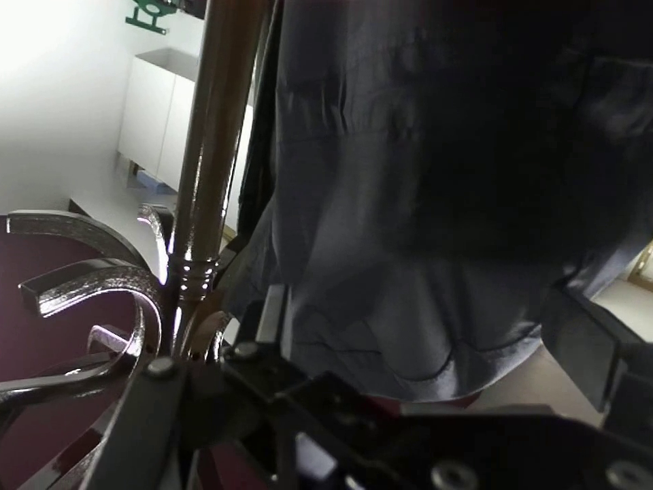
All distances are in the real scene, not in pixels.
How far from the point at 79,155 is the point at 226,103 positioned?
11.875 ft

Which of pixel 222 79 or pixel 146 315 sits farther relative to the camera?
pixel 146 315

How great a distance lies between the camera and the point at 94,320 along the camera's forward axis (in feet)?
8.223

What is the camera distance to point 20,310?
241.1 cm

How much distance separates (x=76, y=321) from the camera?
2464 mm

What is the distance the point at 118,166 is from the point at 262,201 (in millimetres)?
3659

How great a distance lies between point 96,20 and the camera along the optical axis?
315.7cm

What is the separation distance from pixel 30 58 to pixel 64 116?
41.2 cm

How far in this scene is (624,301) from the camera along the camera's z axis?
21.134ft

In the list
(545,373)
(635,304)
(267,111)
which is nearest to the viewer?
(267,111)

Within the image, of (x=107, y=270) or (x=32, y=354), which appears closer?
(x=107, y=270)

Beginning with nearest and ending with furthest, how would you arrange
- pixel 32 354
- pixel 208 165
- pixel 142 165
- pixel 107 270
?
pixel 107 270 → pixel 208 165 → pixel 32 354 → pixel 142 165

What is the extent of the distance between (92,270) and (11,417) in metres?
0.203

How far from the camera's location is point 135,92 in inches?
134.43

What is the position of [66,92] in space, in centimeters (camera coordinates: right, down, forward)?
(-179.6, -105.1, 321.5)

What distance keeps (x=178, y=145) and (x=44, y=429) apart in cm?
189.2

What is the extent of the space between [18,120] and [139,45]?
0.979 metres

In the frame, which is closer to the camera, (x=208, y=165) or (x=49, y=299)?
(x=49, y=299)

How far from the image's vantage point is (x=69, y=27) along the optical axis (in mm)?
3066

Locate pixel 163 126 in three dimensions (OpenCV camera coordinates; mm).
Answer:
(-1129, -824, 3228)

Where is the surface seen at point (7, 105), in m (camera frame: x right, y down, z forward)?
(-2.067, -0.904, 3.023)

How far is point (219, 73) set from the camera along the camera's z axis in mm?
333

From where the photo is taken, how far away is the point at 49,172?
11.057 feet
